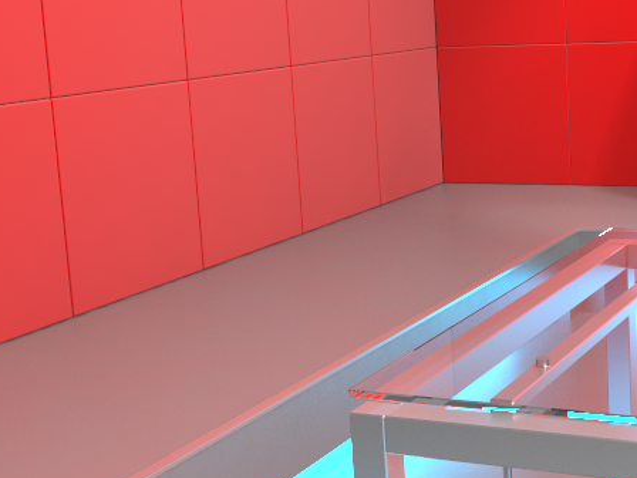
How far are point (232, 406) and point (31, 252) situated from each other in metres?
0.82

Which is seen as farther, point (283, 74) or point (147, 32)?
point (283, 74)

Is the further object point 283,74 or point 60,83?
point 283,74

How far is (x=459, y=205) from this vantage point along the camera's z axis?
163 inches

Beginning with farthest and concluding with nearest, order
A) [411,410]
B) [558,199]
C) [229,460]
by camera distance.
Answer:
[558,199] > [229,460] > [411,410]

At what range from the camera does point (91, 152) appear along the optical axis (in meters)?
3.00

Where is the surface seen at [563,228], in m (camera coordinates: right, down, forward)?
(0.71, -0.03, 3.61)

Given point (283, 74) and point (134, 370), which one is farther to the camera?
point (283, 74)

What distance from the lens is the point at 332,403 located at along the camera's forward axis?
2.39m

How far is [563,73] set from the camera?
4.33 metres

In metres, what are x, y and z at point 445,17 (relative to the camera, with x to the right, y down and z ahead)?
(0.46, -0.80, 4.52)

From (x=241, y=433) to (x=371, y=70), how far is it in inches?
87.2

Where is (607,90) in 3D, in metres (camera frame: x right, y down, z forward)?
(1.00, -0.51, 4.26)

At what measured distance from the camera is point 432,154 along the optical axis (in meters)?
4.57

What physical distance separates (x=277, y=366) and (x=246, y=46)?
1.33 meters

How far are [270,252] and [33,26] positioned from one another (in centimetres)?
102

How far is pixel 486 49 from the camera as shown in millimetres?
4464

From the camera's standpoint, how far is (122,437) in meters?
2.12

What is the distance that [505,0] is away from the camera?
4392 mm

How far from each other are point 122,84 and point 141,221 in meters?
0.34

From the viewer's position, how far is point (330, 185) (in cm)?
395

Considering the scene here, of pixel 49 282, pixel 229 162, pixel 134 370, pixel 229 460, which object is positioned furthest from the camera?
pixel 229 162

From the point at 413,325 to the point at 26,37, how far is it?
3.41 ft
